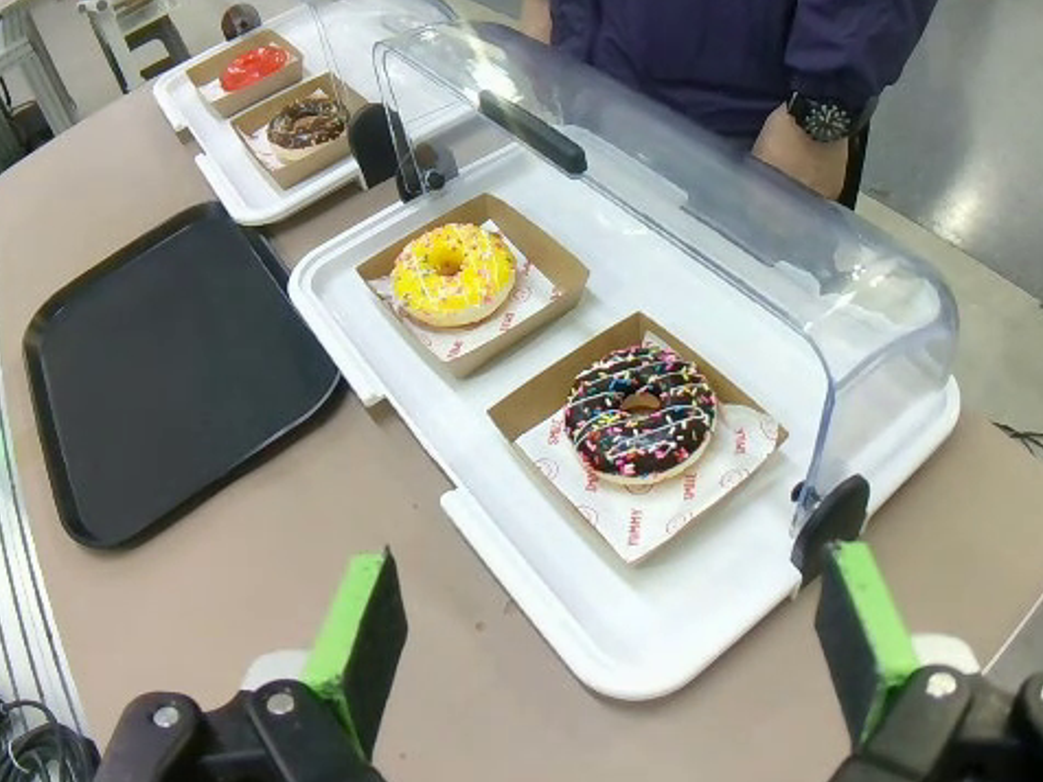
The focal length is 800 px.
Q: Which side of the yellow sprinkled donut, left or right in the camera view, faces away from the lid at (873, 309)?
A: left
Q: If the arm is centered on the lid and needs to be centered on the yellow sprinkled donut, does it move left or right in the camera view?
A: left
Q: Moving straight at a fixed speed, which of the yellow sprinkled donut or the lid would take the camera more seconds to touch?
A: the yellow sprinkled donut
